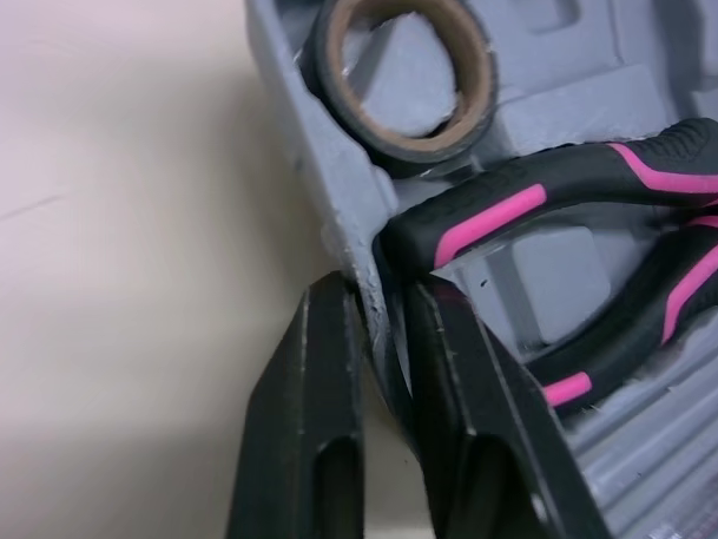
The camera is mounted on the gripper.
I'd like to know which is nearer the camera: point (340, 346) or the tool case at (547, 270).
point (340, 346)
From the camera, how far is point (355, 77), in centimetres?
9.6 cm
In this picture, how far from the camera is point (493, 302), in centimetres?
10.9 cm
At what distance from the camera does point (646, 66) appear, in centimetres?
12.8 cm
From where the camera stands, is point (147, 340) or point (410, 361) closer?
point (410, 361)
